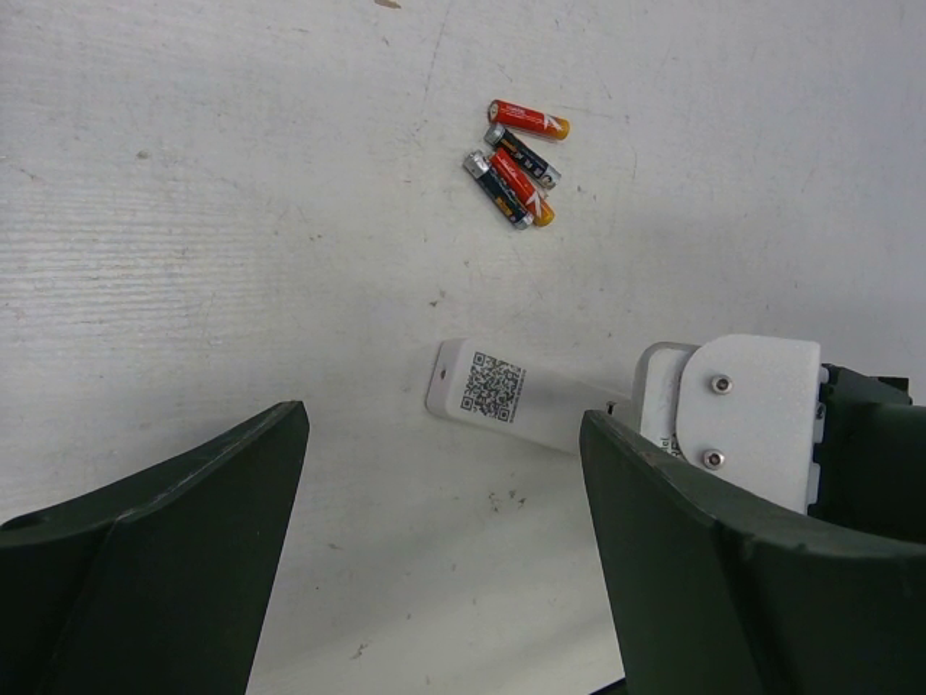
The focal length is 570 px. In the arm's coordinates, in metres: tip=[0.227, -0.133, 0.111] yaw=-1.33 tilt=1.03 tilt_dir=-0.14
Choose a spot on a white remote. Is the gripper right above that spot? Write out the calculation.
White remote: at (483, 387)
Going straight down, the gripper lands at: (328, 402)
Gap right in the picture ≈ 0.062 m
Gap up in the picture ≈ 0.006 m
Picture right, in the arm's axes = (cos(yaw), sin(yaw)) = (cos(-1.33), sin(-1.33)) = (0.238, -0.971)
Picture up, in the arm's axes = (-sin(yaw), cos(yaw)) = (0.971, 0.238)
Move = gap right × picture right + gap up × picture up = 0.062 × (0.238, -0.971) + 0.006 × (0.971, 0.238) = (0.021, -0.059) m
New position = tip + move = (0.227, -0.133) + (0.021, -0.059) = (0.248, -0.192) m
Distance to move = √(0.021² + (-0.059)²) = 0.063 m
Lined up (within 0.02 m)? 0.063 ≥ 0.02, so no
